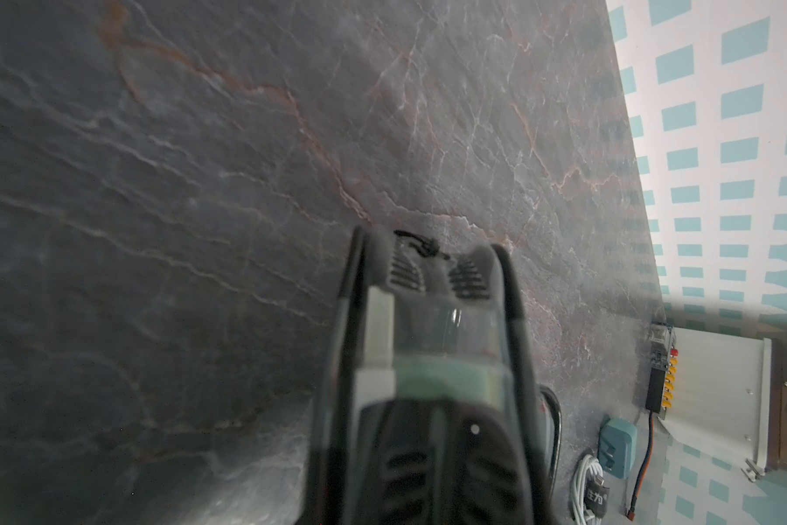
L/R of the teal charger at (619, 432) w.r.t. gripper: Right
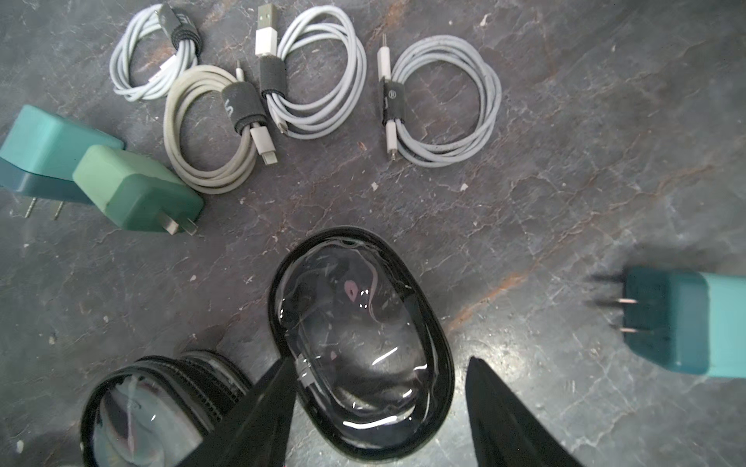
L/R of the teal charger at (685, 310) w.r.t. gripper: Right
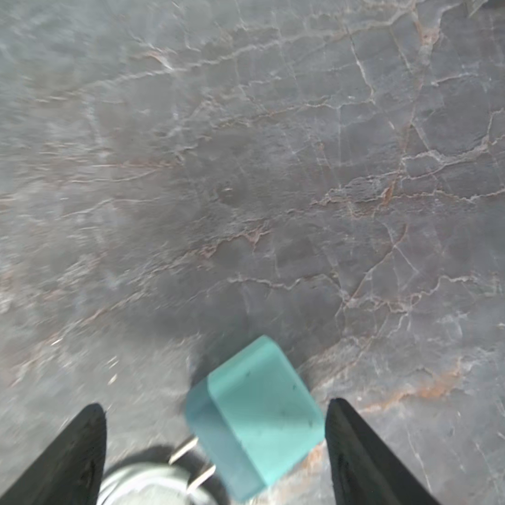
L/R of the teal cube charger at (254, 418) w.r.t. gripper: Right
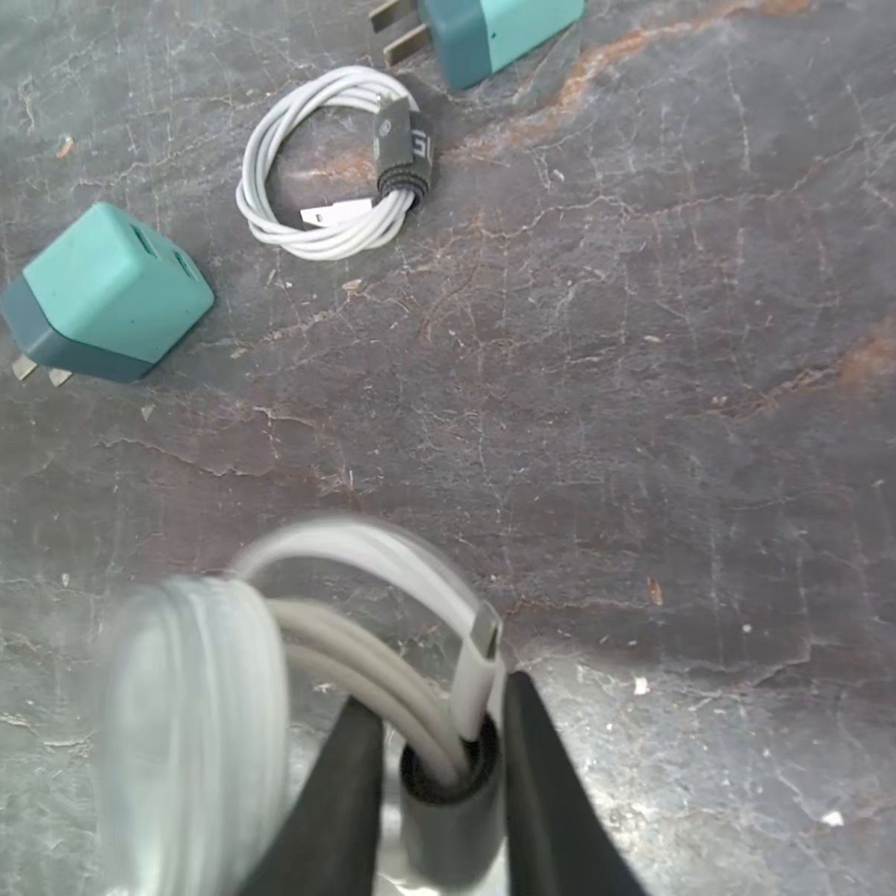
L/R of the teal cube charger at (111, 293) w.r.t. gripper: Left
